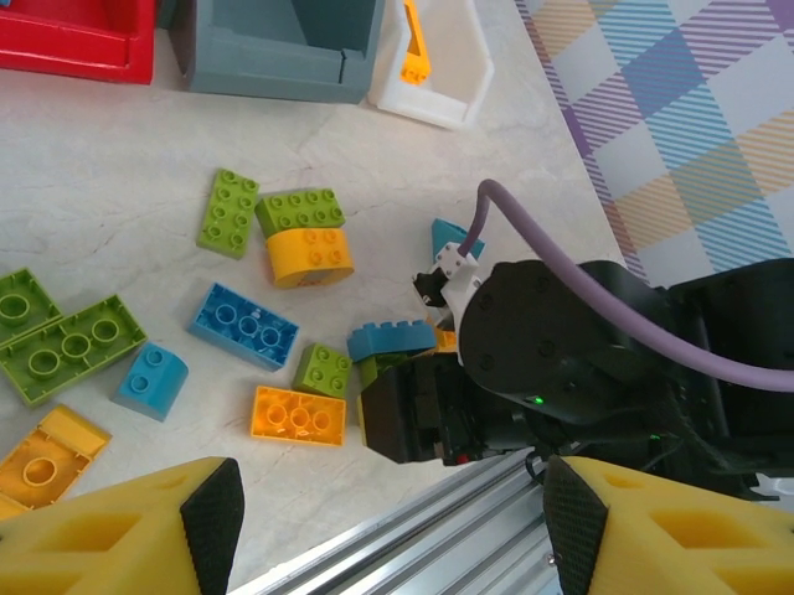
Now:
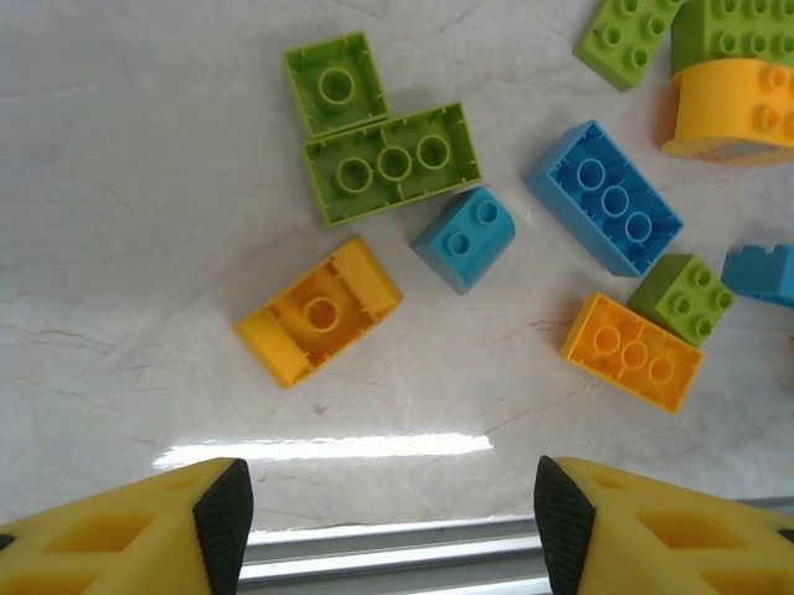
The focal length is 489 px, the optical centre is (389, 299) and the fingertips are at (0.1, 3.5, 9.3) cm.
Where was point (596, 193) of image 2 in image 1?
[234, 324]
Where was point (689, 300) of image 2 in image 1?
[321, 371]
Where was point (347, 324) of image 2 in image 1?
[66, 470]
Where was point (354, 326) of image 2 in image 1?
[72, 470]
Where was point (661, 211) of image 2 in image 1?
[282, 323]
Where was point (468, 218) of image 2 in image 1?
[143, 365]
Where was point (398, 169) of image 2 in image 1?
[83, 348]
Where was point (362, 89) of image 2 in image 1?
[38, 303]
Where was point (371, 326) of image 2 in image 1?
[87, 465]
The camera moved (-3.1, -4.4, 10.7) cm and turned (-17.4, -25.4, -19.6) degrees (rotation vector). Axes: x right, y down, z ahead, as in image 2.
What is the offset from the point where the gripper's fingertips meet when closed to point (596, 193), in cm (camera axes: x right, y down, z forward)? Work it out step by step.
Match in image 1: (234, 324)
Lens distortion: small
Without the rotation = (234, 324) rotated by (17.4, 25.4, 19.6) degrees = (479, 158)
Disparity in x = 479 - 596 = -117 px
Pixels from centre = 479 - 389 = 90 px
Depth = (focal length × move right - pixels from centre × move ahead) / disparity = (489 × (-3.1) - 90 × 10.7) / (-117) = (-1515.9 - 963) / (-117) = -2478.9 / (-117) = 21.2 cm
Right of the camera = (x - centre x) × depth / focal length = (596 - 389) × 21.2 / 489 = 9.0 cm
Down from the camera = (y - centre y) × depth / focal length = (193 - 299) × 21.2 / 489 = -4.6 cm
From the fingertips = (right, down, depth) - fingertips = (9.0, -4.6, 21.2) - (0.1, 3.5, 9.3) = (8.9, -8.1, 11.9) cm
If I closed now, would that point be between the fingertips? no
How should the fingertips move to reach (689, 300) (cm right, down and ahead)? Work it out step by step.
Match in image 1: (321, 371)
Lens distortion: small
Without the rotation = (321, 371) rotated by (17.4, 25.4, 19.6) degrees = (546, 232)
Disparity in x = 546 - 689 = -143 px
Pixels from centre = 546 - 389 = 157 px
Depth = (focal length × move right - pixels from centre × move ahead) / disparity = (489 × (-3.1) - 157 × 10.7) / (-143) = (-1515.9 - 1679.9) / (-143) = -3195.8 / (-143) = 22.3 cm
Right of the camera ≈ 13.8 cm
Down from the camera ≈ 0.1 cm
From the fingertips = (right, down, depth) - fingertips = (13.8, 0.1, 22.3) - (0.1, 3.5, 9.3) = (13.7, -3.4, 13.0) cm
If I closed now, would that point be between the fingertips? no
